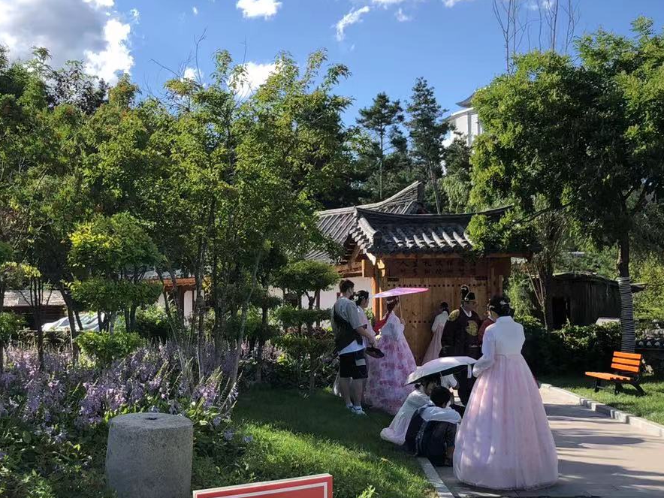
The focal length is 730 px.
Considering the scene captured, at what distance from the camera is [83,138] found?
37.3ft

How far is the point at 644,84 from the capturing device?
15.4 meters

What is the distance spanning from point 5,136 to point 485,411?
27.2ft

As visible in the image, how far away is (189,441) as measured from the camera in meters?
5.48

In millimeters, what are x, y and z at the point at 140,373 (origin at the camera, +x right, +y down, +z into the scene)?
(-2166, 1409, 8047)

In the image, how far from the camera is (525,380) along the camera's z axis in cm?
728

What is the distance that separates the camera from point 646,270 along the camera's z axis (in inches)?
1397

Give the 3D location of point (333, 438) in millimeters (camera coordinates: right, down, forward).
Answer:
(15, 2179, 8282)

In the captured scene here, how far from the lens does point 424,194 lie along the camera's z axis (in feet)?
153

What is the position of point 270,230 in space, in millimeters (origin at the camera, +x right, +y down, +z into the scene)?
(-844, -221, 9840)

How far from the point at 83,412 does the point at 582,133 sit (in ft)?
43.1

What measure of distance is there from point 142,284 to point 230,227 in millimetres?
1727

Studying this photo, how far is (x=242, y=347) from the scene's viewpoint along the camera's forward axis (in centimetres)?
1176

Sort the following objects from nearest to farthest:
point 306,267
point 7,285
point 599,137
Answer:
point 7,285 → point 306,267 → point 599,137

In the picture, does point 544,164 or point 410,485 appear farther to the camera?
point 544,164

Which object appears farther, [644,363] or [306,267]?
[644,363]

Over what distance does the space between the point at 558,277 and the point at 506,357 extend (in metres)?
23.0

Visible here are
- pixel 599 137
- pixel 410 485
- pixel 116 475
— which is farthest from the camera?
pixel 599 137

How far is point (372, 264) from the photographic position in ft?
58.4

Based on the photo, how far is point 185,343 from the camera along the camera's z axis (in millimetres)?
10378

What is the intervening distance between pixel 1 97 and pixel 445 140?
1925 inches

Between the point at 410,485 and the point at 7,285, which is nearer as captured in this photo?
the point at 410,485

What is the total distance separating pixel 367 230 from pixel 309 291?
2.79 m
